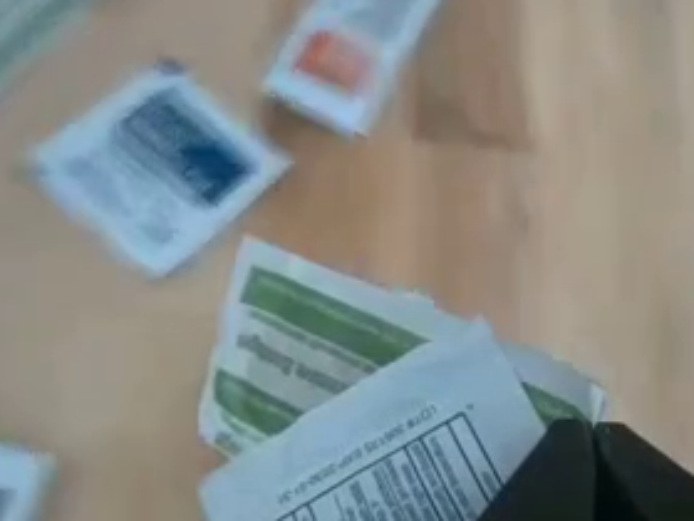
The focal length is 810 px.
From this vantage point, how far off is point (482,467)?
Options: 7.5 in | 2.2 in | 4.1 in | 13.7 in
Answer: 4.1 in
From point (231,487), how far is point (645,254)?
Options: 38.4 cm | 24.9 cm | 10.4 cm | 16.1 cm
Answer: 16.1 cm
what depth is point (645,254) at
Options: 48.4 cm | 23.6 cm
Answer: 23.6 cm
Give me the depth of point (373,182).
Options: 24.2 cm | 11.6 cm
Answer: 24.2 cm
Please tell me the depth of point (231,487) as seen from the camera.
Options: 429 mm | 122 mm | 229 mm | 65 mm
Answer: 122 mm
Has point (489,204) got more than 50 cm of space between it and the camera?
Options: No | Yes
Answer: No
